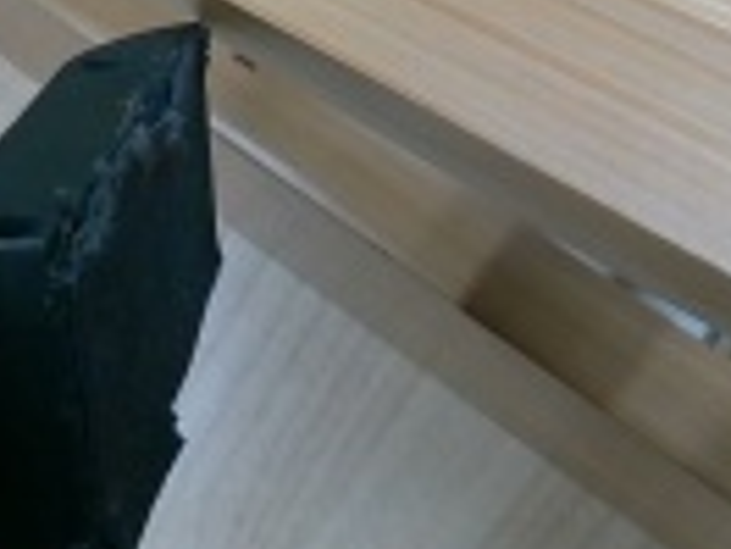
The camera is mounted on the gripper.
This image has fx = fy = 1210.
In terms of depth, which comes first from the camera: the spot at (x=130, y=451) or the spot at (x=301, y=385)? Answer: the spot at (x=130, y=451)
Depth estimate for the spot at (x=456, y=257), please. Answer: 12.2 cm
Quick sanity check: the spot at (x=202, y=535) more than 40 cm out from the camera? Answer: no
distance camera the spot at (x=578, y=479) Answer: 19.3 cm
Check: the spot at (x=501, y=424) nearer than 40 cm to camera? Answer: yes
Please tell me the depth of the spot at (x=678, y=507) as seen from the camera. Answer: 15.0 cm
